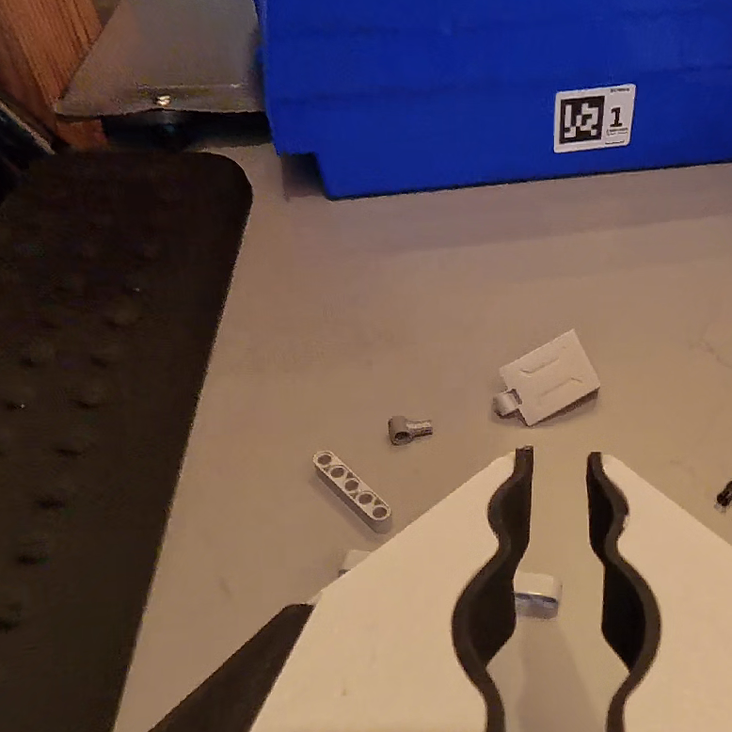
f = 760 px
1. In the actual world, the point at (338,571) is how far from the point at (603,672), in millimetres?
91 millimetres
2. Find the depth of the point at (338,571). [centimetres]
25 centimetres
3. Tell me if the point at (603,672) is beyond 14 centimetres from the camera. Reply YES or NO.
YES
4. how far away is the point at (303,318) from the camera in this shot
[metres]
0.35 metres
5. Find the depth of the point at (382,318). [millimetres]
347 millimetres
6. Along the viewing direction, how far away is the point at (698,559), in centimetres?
9 centimetres
